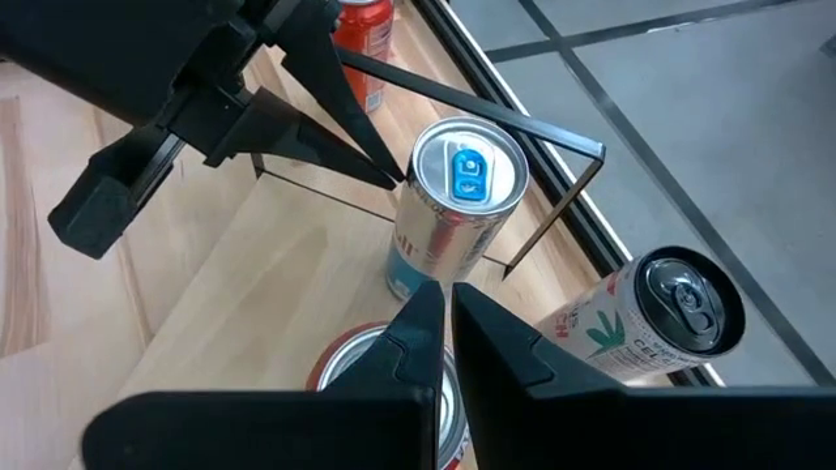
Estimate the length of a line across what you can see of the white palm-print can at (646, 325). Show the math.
True size ≈ 5.2 cm
Endpoints: (613, 273), (674, 370)
Apparent size = √((674 − 613)² + (370 − 273)²) = 115 px
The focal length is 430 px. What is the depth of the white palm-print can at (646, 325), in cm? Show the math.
Distance = focal length × true size / apparent size = 430 × 5.2 / 115 = 19.4 cm
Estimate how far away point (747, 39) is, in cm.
203.9
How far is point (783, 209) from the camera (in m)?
1.57
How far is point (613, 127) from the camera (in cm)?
165.6
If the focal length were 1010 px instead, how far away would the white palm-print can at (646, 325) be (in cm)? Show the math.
Distance = focal length × true size / apparent size = 1010 × 5.2 / 115 = 45.7 cm
